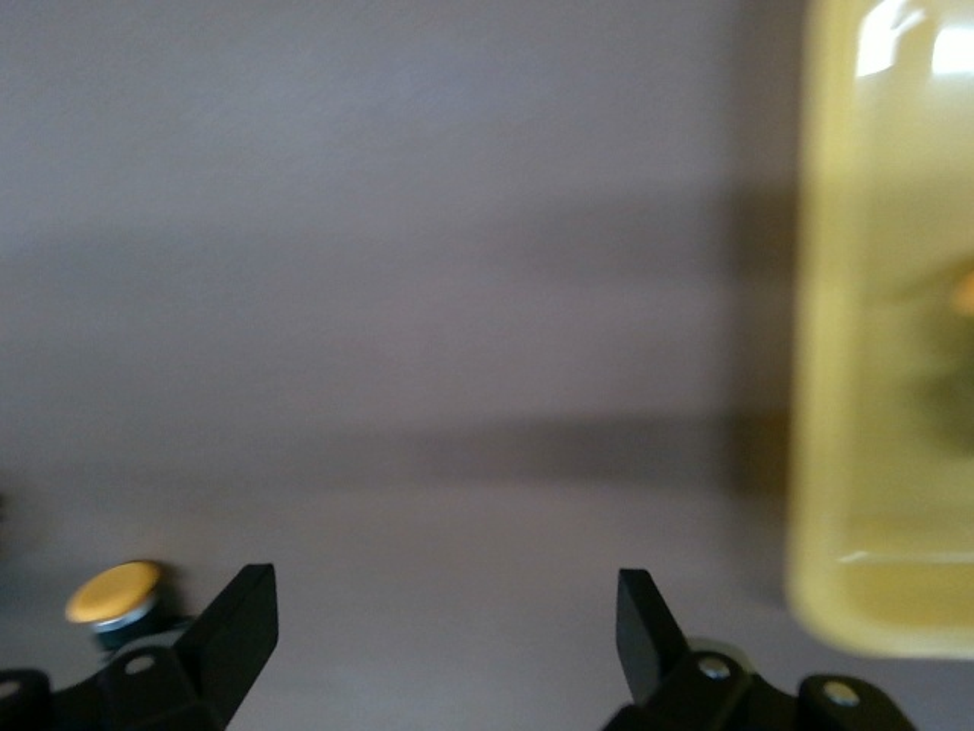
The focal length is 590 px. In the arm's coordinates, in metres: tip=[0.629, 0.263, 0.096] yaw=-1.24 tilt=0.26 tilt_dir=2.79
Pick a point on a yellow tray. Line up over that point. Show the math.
Yellow tray: pixel (880, 574)
Where the gripper would land: (500, 436)
Gap right in the picture ~ 0.160 m
Gap up in the picture ~ -0.050 m
Picture right, in the arm's axes = (cos(yaw), sin(yaw)) = (cos(-1.24), sin(-1.24)) = (0.325, -0.946)
Picture up, in the arm's axes = (-sin(yaw), cos(yaw)) = (0.946, 0.325)
Move = gap right * picture right + gap up * picture up = 0.160 * (0.325, -0.946) + (-0.050) * (0.946, 0.325) = (0.005, -0.168) m
Target = tip + move = (0.629, 0.263) + (0.005, -0.168) = (0.634, 0.095) m
Distance to move = sqrt(0.005**2 + (-0.168)**2) = 0.168 m
Lined up already (within 0.02 m)? 0.168 >= 0.02, so no
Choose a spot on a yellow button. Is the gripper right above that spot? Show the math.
Yellow button: pixel (119, 590)
Where the gripper would land: (500, 436)
Gap right in the picture ~ -0.195 m
Gap up in the picture ~ -0.091 m
Picture right, in the arm's axes = (cos(yaw), sin(yaw)) = (cos(-1.24), sin(-1.24)) = (0.325, -0.946)
Picture up, in the arm's axes = (-sin(yaw), cos(yaw)) = (0.946, 0.325)
Move = gap right * picture right + gap up * picture up = -0.195 * (0.325, -0.946) + (-0.091) * (0.946, 0.325) = (-0.149, 0.155) m
Target = tip + move = (0.629, 0.263) + (-0.149, 0.155) = (0.480, 0.418) m
Distance to move = sqrt((-0.149)**2 + 0.155**2) = 0.215 m
Lined up (within 0.02 m)? 0.215 >= 0.02, so no
